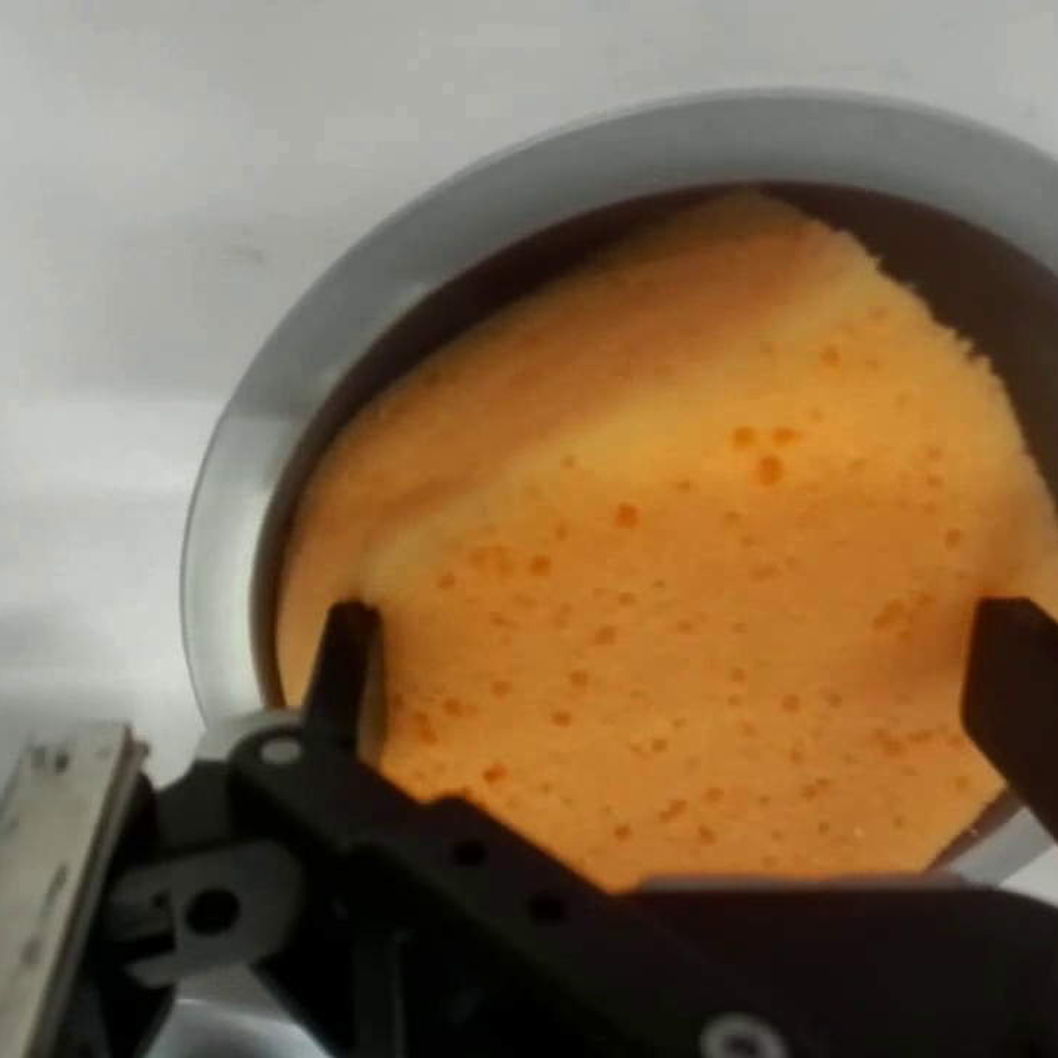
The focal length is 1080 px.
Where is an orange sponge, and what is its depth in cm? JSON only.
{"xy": [675, 512], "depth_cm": 14.4}
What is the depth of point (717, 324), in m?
0.140
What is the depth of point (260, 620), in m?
0.172
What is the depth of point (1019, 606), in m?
0.151
